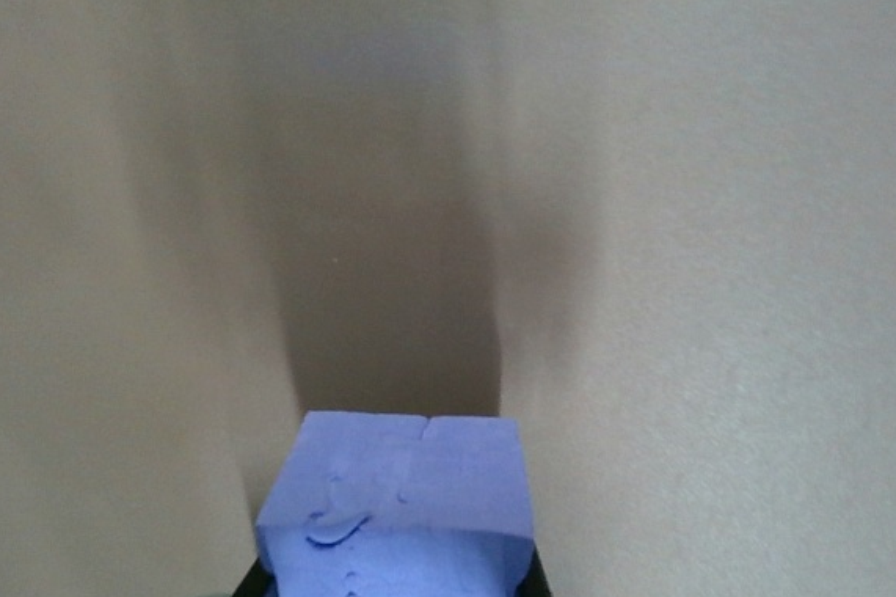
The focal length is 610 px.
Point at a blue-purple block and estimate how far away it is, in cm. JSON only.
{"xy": [396, 523], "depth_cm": 12.9}
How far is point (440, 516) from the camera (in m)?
0.131
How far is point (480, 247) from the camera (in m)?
0.186
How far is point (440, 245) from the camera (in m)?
0.188
